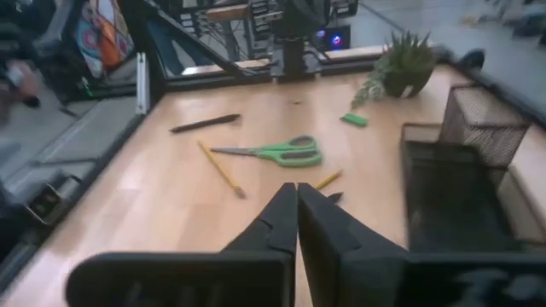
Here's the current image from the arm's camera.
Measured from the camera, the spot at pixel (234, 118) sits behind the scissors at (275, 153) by 122 millimeters.
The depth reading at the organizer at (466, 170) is 323 millimeters.
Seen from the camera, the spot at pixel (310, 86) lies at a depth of 658 millimeters.
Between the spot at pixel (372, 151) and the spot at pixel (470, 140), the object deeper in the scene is the spot at pixel (372, 151).
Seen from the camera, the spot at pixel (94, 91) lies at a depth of 760 millimeters.
